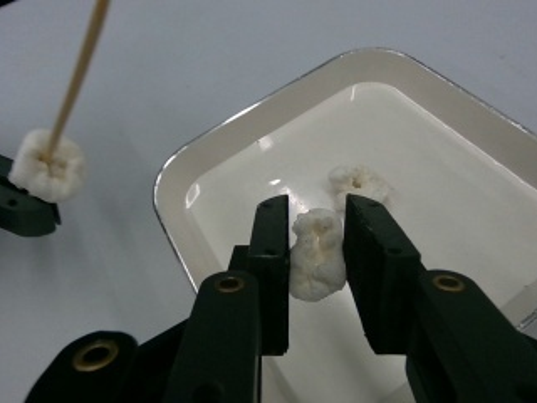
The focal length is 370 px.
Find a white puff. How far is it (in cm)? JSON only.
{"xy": [51, 180], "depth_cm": 11.9}
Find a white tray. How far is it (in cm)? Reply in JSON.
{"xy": [505, 212], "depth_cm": 15.1}
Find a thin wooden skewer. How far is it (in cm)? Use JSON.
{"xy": [51, 146], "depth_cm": 11.9}
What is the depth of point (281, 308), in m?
0.075
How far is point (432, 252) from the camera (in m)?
0.147
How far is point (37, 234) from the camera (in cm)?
14.0
